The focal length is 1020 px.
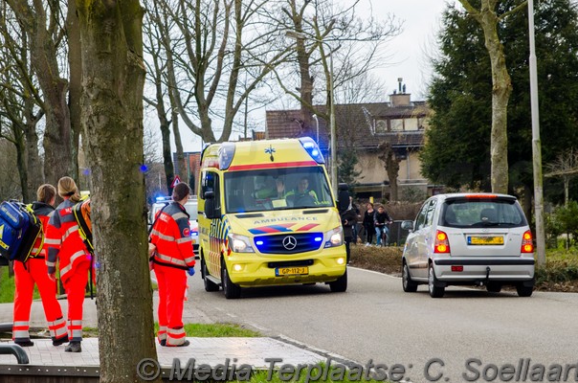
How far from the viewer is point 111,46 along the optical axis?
6342 mm

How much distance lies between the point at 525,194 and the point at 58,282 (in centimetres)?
2500

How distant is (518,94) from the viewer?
136 feet

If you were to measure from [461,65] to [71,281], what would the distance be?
34.3 meters

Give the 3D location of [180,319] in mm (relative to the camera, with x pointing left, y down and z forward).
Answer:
(1131, 1331, 10591)

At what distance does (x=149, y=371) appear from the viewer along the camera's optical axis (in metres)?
6.58

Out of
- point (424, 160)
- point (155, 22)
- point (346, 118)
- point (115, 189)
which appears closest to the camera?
point (115, 189)

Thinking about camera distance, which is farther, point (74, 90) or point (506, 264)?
point (74, 90)

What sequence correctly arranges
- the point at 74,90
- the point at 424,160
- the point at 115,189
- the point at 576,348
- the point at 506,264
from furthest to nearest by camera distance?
the point at 424,160, the point at 74,90, the point at 506,264, the point at 576,348, the point at 115,189

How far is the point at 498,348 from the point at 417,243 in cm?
782

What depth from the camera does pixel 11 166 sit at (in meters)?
72.5

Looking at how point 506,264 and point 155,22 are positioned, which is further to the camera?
point 155,22

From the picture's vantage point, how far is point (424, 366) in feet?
30.1

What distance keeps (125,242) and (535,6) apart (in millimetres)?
36946

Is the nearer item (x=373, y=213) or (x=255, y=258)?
(x=255, y=258)

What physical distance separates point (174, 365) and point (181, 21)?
29.3m

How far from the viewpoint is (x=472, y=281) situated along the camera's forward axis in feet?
55.1

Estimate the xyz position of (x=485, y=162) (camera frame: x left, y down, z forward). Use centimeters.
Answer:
(-824, -122, 4273)

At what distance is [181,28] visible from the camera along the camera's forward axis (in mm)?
36840

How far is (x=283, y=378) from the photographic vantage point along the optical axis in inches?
312

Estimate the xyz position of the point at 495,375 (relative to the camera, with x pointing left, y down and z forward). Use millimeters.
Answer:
(-1723, 1539, 8537)

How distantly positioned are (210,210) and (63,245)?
7.74 meters

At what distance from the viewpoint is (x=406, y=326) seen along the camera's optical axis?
12723 mm
